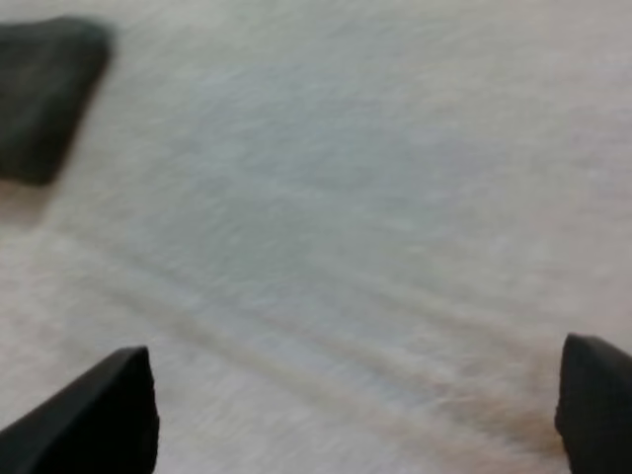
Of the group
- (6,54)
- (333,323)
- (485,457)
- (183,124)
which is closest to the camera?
(485,457)

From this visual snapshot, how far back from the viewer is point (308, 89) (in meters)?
0.454

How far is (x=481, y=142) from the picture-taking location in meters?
0.392

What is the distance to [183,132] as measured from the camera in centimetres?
48.5

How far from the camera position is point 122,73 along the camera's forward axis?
1.730 ft

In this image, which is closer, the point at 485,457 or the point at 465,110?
the point at 485,457

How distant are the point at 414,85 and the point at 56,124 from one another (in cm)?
30.2

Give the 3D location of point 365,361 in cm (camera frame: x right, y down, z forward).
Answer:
(2.7, 7.3, 37.8)

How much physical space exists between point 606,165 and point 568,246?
54 mm

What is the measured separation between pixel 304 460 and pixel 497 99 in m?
0.263

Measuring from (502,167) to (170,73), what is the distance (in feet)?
0.947

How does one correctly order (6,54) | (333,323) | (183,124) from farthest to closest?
(6,54), (183,124), (333,323)

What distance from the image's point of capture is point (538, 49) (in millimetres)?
397

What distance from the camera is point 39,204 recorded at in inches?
20.21

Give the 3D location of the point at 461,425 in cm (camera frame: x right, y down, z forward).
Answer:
(8.0, 10.3, 34.8)

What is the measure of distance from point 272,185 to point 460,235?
0.471 ft

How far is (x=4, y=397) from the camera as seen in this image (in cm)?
46.2

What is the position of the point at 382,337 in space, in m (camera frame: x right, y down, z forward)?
(0.037, 0.057, 0.379)

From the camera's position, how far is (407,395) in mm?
364

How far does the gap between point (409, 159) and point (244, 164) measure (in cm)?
12.7

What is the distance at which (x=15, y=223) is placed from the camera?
0.516 meters

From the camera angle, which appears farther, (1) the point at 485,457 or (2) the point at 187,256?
(2) the point at 187,256
